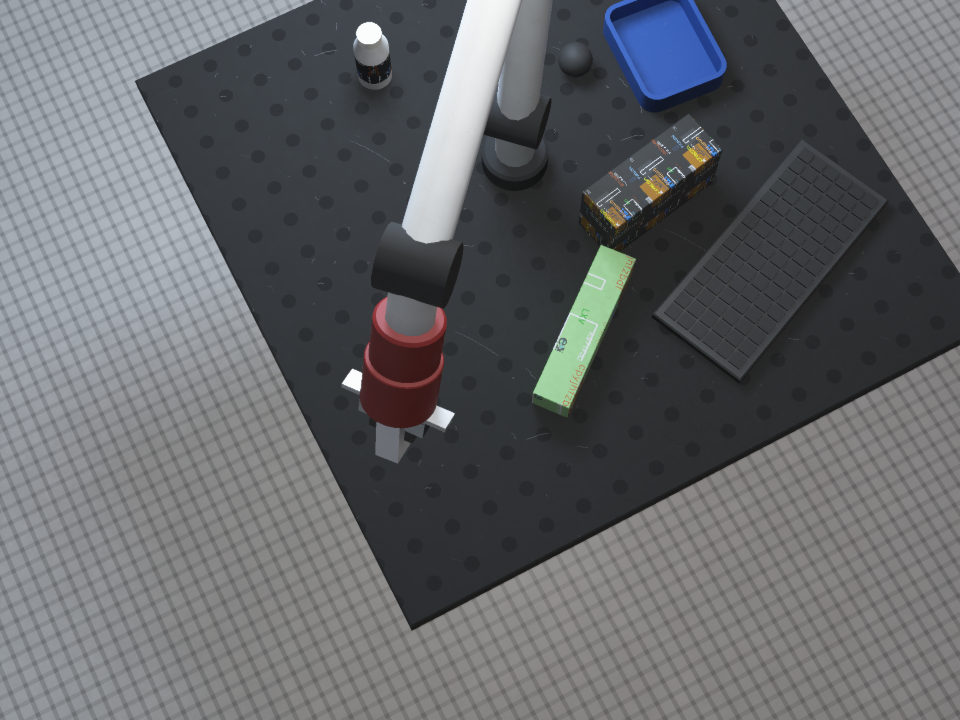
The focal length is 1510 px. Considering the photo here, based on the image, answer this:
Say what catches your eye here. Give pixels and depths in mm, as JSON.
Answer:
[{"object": "bottle", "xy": [372, 57], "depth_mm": 1837}, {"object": "ball", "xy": [575, 59], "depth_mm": 1872}]

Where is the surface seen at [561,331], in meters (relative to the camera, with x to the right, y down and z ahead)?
(0.095, -0.033, 1.760)

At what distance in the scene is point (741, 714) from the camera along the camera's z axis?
7.772 ft

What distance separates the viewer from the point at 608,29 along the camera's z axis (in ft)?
6.232

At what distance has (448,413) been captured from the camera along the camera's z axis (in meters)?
1.508

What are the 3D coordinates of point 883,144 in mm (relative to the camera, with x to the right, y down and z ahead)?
(717, -383, 2686)

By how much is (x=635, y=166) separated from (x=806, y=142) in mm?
243

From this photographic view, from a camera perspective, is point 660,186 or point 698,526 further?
point 698,526

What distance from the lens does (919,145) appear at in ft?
8.808

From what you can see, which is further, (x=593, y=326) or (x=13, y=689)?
(x=13, y=689)

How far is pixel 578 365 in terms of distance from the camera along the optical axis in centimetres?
174.6

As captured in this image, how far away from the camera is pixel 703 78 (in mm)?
1870

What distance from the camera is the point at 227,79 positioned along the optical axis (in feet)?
6.277

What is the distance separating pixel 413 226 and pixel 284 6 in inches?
61.45

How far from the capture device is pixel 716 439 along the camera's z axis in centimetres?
175.6

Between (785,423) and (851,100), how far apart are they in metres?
1.139

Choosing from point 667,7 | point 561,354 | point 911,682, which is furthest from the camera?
point 911,682

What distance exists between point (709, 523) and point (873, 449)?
0.304 meters
